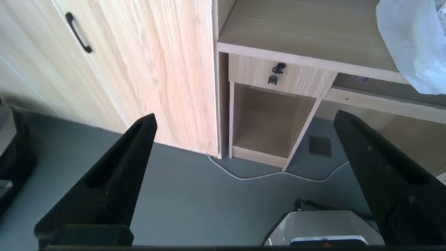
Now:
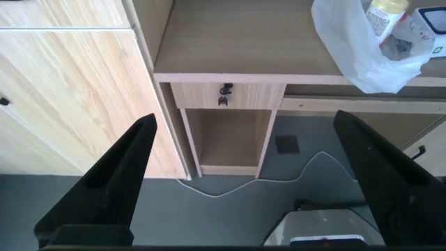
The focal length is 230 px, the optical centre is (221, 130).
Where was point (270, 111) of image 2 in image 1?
[314, 99]
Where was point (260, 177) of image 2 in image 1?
[287, 170]
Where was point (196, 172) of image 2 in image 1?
[228, 152]
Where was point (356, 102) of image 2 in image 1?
[404, 104]
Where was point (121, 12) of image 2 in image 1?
out of view
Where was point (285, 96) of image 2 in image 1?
[333, 86]
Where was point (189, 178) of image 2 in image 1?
[220, 157]
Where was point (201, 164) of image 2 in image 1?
[233, 144]
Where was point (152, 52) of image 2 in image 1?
[219, 23]
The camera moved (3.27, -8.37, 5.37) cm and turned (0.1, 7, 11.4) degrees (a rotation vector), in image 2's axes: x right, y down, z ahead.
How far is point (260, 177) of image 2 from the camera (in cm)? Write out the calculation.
Same point in image 1: (287, 170)
Lens distortion: small
Corrected for the turn = (287, 170) rotated by (-0.1, -7, -11.4) degrees = (264, 159)
Shift in y = 159 - 177 = -18 px
Pixels from centre = 159 - 130 = 29 px
Depth = (focal length × move down - pixels from centre × move ahead) / shift = (230 × (-8.37) - 29 × 5.37) / (-18) = (-1925.1 - 155.73) / (-18) = -2080.83 / (-18) = 115.6 cm
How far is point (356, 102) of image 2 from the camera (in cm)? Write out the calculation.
Same point in image 1: (404, 104)
Lens distortion: small
Corrected for the turn = (404, 104) rotated by (-0.1, -7, -11.4) degrees = (354, 76)
Shift in y = 76 - 102 = -26 px
Pixels from centre = 76 - 130 = -54 px
Depth = (focal length × move down - pixels from centre × move ahead) / shift = (230 × (-8.37) - (-54) × 5.37) / (-26) = (-1925.1 - (-289.98)) / (-26) = -1635.12 / (-26) = 62.9 cm
